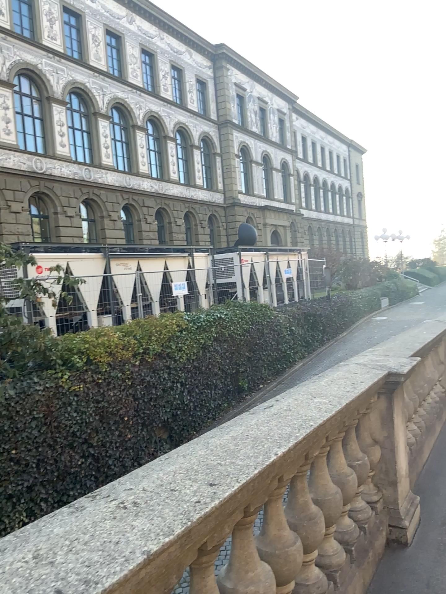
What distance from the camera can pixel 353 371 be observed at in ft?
8.89

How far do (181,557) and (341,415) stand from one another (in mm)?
1501

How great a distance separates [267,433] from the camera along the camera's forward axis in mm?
1649

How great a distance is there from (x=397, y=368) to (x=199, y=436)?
5.54 feet

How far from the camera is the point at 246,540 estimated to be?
1612 millimetres

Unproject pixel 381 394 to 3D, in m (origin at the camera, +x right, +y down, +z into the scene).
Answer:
(0.93, 0.61, 2.91)

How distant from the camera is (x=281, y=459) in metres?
1.54

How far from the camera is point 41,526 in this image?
1.02 m

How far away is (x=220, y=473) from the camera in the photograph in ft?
4.38

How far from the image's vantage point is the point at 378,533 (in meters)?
2.66

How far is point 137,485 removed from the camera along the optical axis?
1234 millimetres

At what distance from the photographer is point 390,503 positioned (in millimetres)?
2971

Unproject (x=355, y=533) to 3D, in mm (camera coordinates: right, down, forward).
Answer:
(669, 1220, 2477)

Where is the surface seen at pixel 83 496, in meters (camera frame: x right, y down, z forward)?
(-0.32, 0.48, 1.15)

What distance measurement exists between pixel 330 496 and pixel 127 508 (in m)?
1.43
